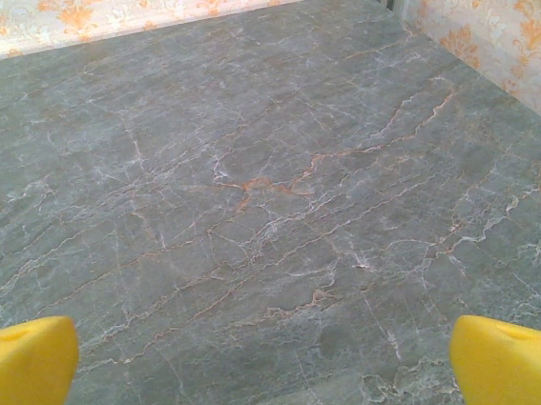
> How far does the camera sit from the spot at (368, 145)? Roughly is fine.
246 mm.
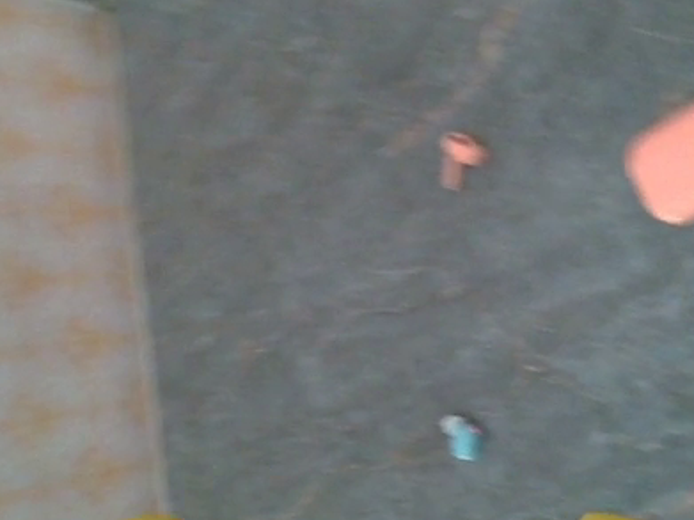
> How far does the camera sit from the spot at (249, 219)? Roughly is fine.
570 mm.
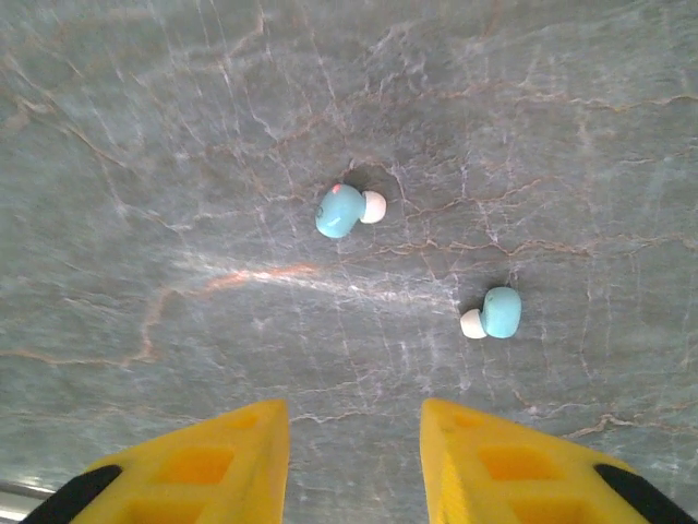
> How far does the camera sit from the spot at (296, 292)? Roughly is fine.
191 mm.
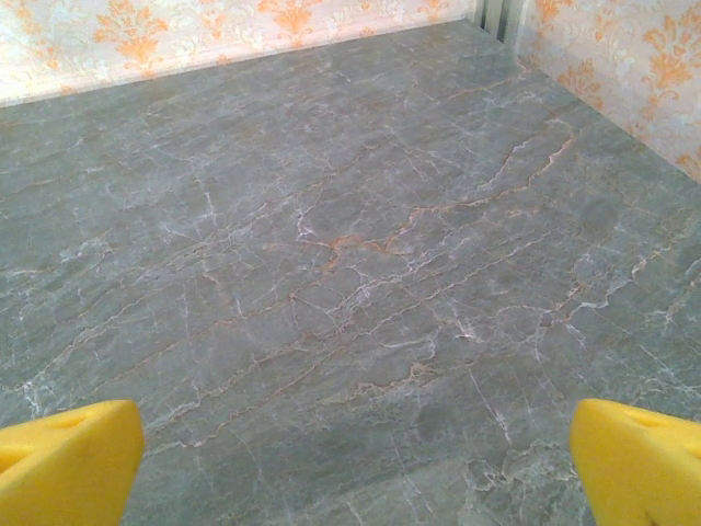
> How far does the camera sit from the spot at (654, 422)? Roughly is fine.
78 mm.
